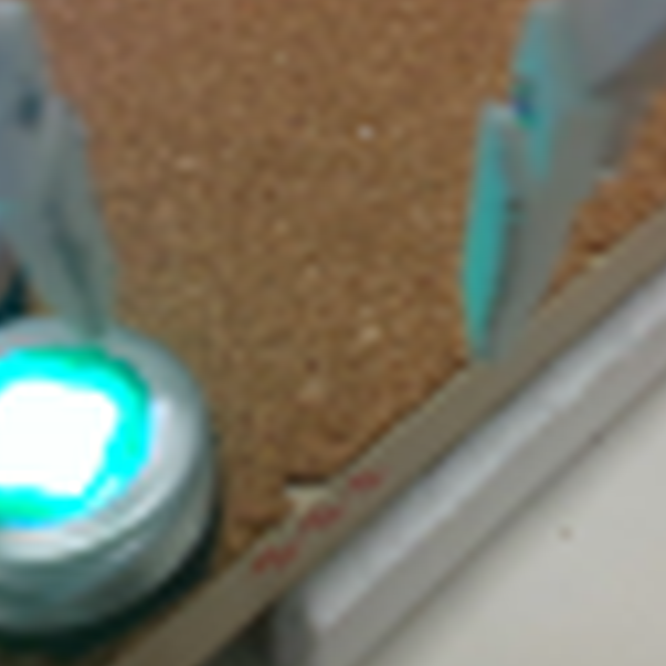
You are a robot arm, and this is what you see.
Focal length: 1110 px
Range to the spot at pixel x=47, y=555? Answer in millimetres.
about 234 mm
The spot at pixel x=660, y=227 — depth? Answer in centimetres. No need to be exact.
about 35 cm
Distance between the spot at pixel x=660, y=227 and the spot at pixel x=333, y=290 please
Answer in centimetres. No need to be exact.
about 12 cm
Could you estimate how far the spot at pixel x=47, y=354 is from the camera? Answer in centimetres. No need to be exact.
about 25 cm
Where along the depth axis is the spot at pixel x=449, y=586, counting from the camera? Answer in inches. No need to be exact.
about 15 in
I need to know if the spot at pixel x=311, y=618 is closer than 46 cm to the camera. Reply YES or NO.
YES
